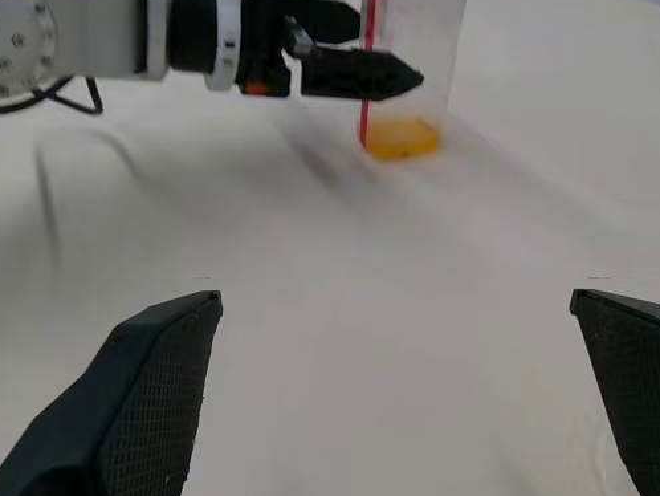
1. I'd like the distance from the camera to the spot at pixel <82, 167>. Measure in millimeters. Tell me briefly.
Close to 325 millimeters.
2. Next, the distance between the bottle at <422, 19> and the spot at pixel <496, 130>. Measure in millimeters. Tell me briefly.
They're about 114 millimeters apart.
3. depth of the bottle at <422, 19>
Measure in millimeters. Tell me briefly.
Depth: 296 millimeters.
